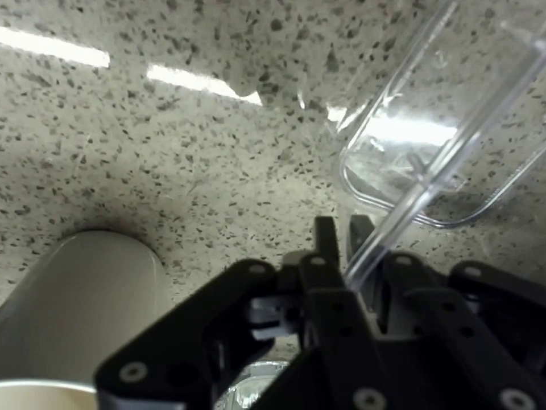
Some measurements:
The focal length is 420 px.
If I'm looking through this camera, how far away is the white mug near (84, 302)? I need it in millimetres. 178
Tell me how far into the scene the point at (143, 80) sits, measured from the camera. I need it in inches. 7.0
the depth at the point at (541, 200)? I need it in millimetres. 228
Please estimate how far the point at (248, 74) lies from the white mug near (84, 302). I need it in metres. 0.120
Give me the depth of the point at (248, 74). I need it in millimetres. 179
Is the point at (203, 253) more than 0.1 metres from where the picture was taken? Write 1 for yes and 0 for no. 1
